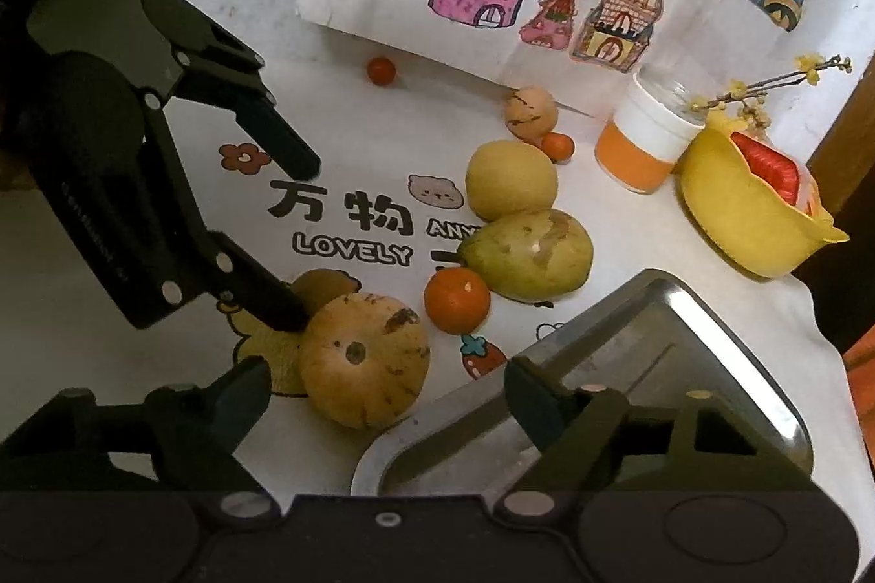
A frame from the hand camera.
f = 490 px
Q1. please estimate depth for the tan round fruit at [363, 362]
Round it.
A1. Approximately 17cm.

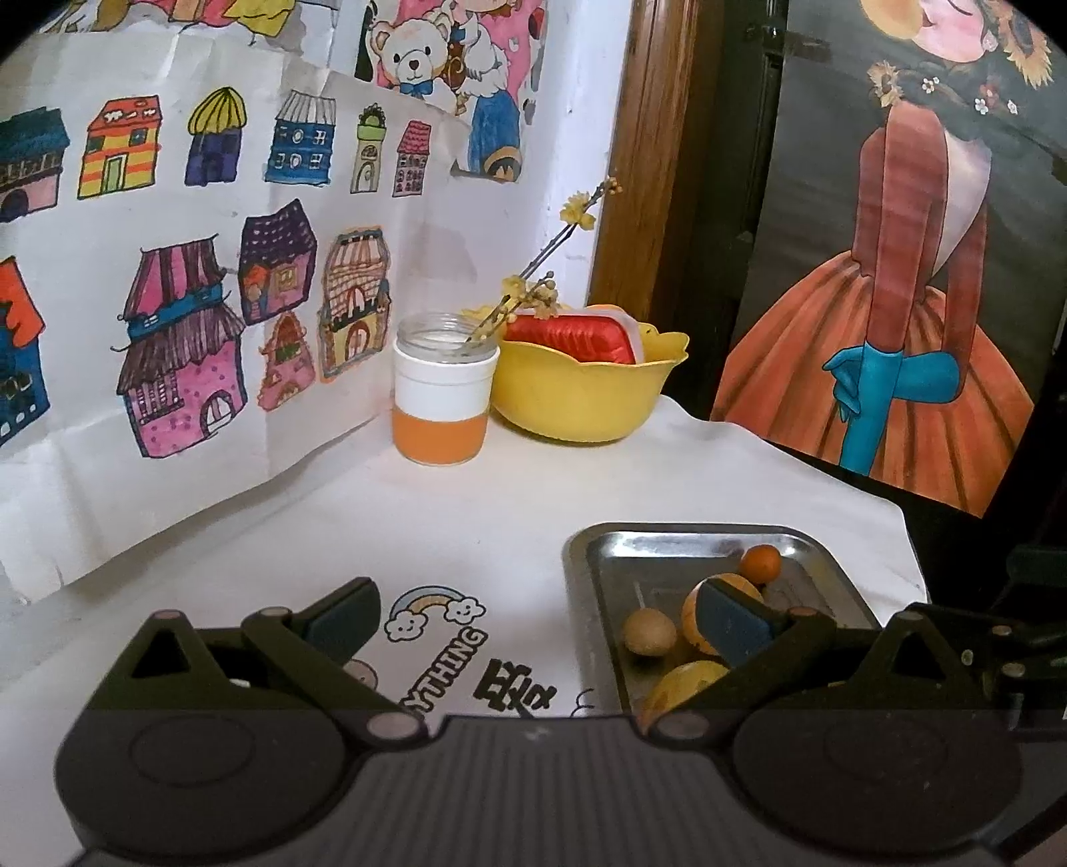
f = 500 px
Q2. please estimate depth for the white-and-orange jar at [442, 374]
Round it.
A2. Approximately 35cm.

